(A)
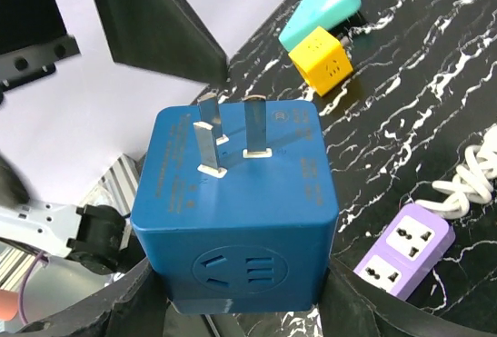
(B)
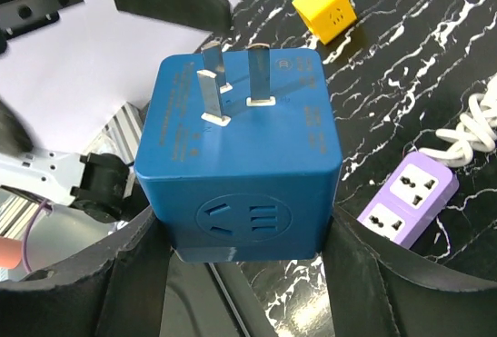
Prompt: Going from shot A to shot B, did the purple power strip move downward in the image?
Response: no

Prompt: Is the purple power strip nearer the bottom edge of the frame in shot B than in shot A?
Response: no

